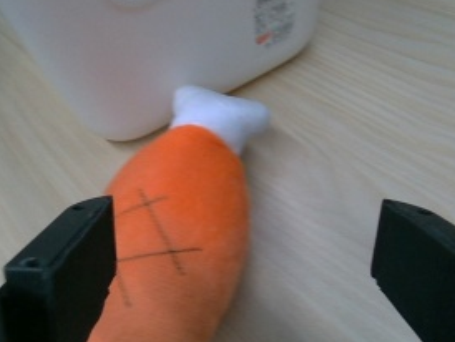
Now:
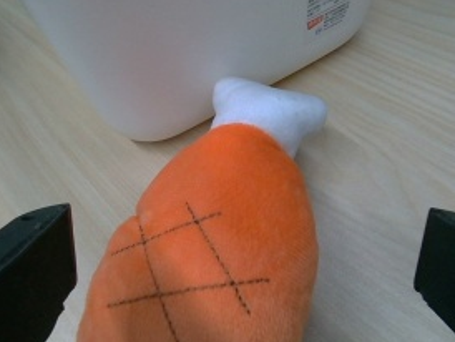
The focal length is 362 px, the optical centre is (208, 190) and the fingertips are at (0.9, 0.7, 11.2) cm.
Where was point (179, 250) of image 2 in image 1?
[131, 226]
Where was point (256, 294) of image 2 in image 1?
[190, 260]
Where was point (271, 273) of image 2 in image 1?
[203, 244]
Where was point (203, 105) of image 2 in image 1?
[166, 109]
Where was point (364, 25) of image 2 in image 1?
[314, 39]
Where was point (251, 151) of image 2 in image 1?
[197, 148]
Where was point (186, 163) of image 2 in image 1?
[144, 158]
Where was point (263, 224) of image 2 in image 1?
[200, 206]
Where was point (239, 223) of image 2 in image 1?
[181, 205]
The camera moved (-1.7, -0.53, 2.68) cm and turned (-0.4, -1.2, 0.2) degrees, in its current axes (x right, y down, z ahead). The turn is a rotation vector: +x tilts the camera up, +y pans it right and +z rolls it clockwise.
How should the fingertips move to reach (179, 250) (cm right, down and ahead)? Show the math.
Same point in image 1: (131, 226)
Lens distortion: small
Without the rotation = (131, 226) rotated by (0.4, 1.2, -0.2) degrees = (139, 224)
Disparity in x = 139 − 179 = -40 px
Pixels from centre = 139 − 208 = -69 px
Depth = (focal length × move right − pixels from centre × move ahead) ÷ disparity = (362 × (-1.7) − (-69) × 2.68) ÷ (-40) = (-615.4 − (-184.92)) ÷ (-40) = -430.48 ÷ (-40) = 10.8 cm
Right of the camera = (x − centre x) × depth ÷ focal length = (179 − 208) × 10.8 ÷ 362 = -0.9 cm
Down from the camera = (y − centre y) × depth ÷ focal length = (250 − 190) × 10.8 ÷ 362 = 1.8 cm
Offset = (right, down, depth) − fingertips = (-0.9, 1.8, 10.8) − (0.9, 0.7, 11.2) = (-1.8, 1.1, -0.4) cm
If I closed now, would that point be between the fingertips? yes
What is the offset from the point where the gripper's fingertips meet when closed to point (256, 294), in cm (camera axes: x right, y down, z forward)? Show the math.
Same point in image 1: (190, 260)
Lens distortion: small
Without the rotation = (190, 260) rotated by (0.4, 1.2, -0.2) degrees = (198, 257)
Disparity in x = 198 − 256 = -58 px
Pixels from centre = 198 − 208 = -10 px
Depth = (focal length × move right − pixels from centre × move ahead) ÷ disparity = (362 × (-1.7) − (-10) × 2.68) ÷ (-58) = (-615.4 − (-26.8)) ÷ (-58) = -588.6 ÷ (-58) = 10.1 cm
Right of the camera = (x − centre x) × depth ÷ focal length = (256 − 208) × 10.1 ÷ 362 = 1.3 cm
Down from the camera = (y − centre y) × depth ÷ focal length = (294 − 190) × 10.1 ÷ 362 = 2.9 cm
Offset = (right, down, depth) − fingertips = (1.3, 2.9, 10.1) − (0.9, 0.7, 11.2) = (0.4, 2.2, -1.1) cm
If I closed now, would that point be between the fingertips? maybe
